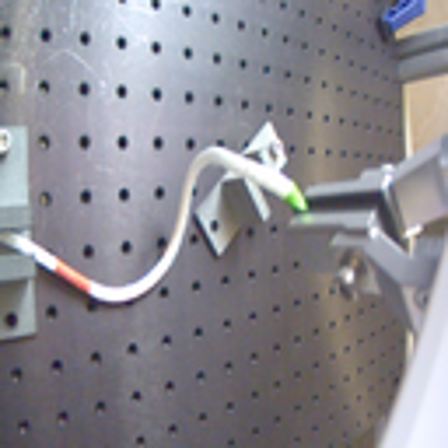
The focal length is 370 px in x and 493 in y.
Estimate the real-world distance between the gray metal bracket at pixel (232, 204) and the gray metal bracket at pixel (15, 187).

approx. 14.9 cm

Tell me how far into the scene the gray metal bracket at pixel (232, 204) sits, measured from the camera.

approx. 26.7 cm

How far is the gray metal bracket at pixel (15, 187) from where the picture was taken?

approx. 18.0 cm

